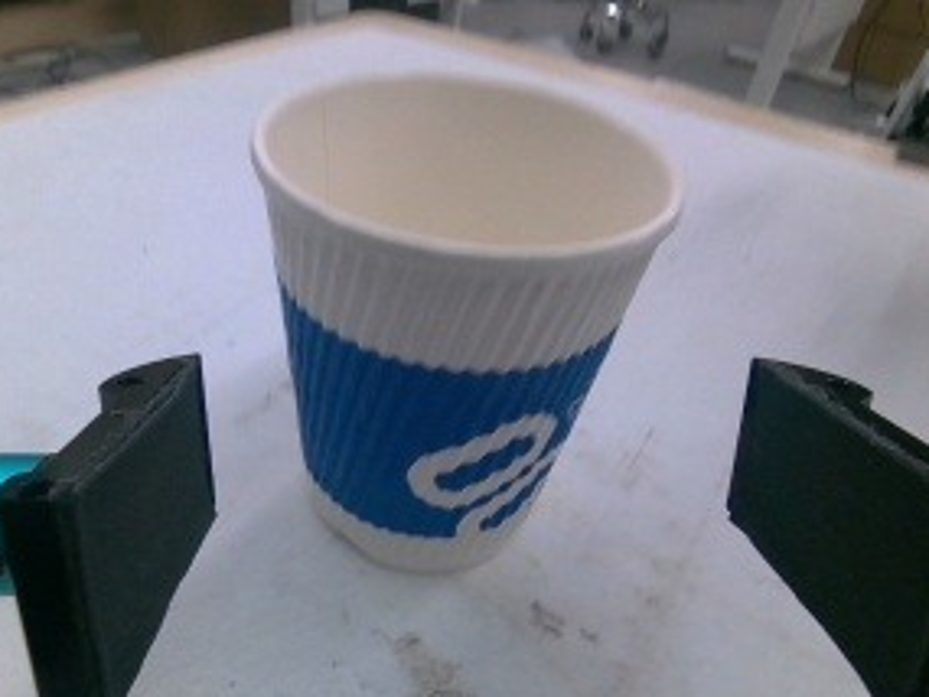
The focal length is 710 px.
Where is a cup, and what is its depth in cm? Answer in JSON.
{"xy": [467, 307], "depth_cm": 10.7}
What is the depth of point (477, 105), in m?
0.155
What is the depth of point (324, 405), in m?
0.137
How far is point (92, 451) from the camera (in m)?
0.077
